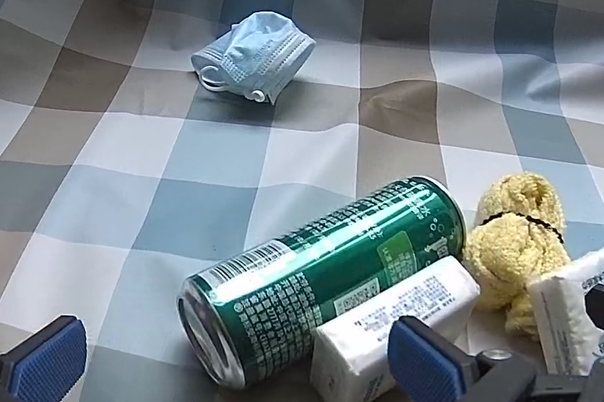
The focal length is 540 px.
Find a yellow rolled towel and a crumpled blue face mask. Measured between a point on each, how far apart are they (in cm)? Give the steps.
Yellow rolled towel: pixel (513, 247), depth ≈ 24.5 cm
Crumpled blue face mask: pixel (254, 68), depth ≈ 37.8 cm
Difference across the image ≈ 17.3 cm
Depth difference = 37.8 - 24.5 = 13.3 cm
Distance = √(difference across the image² + depth difference²) = √(17.3² + 13.3²) = 21.8 cm
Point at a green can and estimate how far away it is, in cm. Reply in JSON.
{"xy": [322, 277], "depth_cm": 23.2}
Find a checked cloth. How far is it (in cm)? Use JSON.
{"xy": [19, 175], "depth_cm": 35.1}
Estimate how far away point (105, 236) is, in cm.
31.0
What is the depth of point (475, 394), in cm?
8.1
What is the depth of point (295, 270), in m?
0.231
